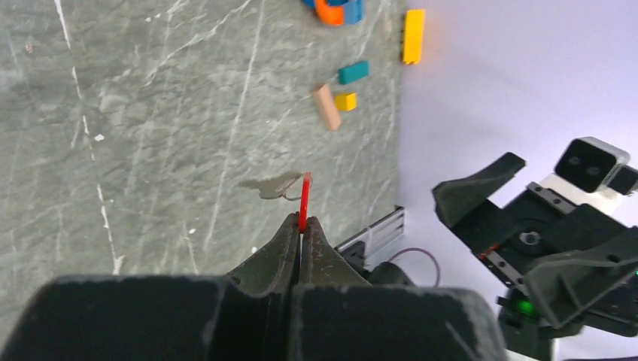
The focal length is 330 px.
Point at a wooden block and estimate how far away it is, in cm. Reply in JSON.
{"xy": [322, 94], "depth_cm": 49.8}
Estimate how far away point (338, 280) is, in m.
0.079
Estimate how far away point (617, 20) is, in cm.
50.3
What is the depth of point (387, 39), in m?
0.637
